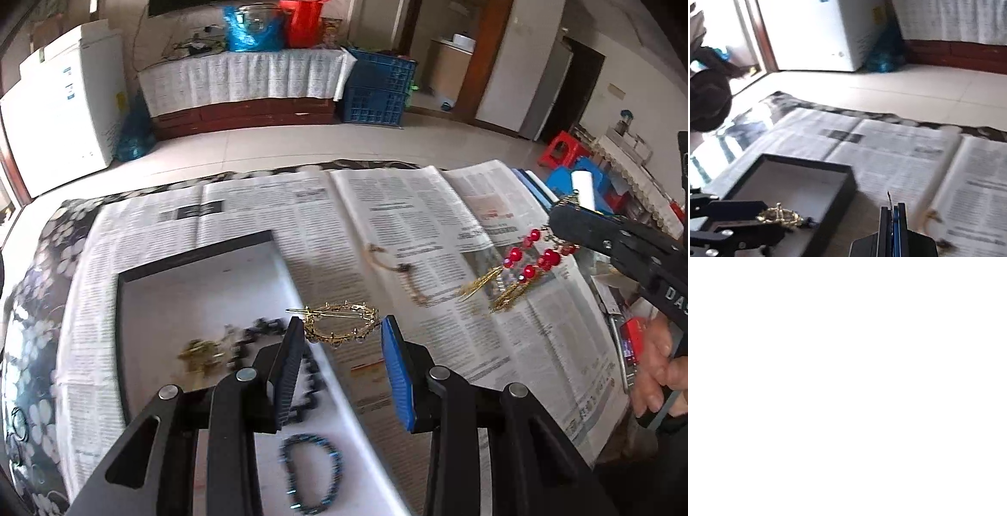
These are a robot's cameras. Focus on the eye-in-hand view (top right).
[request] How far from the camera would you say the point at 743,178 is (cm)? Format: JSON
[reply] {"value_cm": 39.9}
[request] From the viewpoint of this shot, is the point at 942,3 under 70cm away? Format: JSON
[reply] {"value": false}
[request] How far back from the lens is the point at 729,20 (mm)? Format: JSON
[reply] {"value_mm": 2292}
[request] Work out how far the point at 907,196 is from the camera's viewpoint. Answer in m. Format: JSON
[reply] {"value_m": 0.336}
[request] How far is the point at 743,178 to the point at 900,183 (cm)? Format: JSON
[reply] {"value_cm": 23.5}
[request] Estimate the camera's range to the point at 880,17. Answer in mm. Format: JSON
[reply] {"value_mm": 1949}
